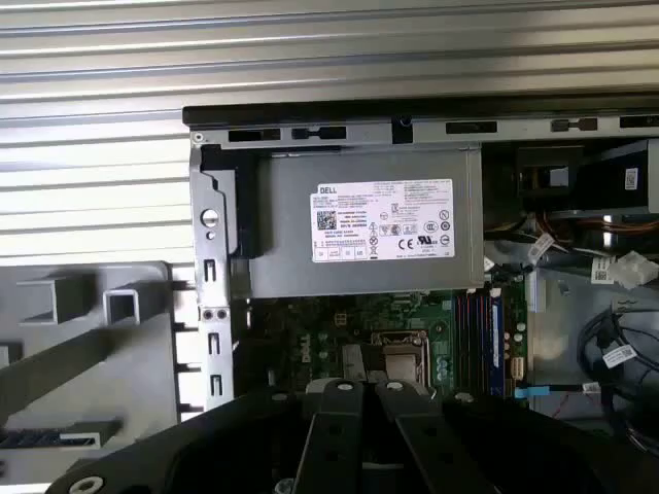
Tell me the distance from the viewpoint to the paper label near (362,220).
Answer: Roughly 22 centimetres
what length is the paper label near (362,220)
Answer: Roughly 8 centimetres
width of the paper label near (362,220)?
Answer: Roughly 4 centimetres
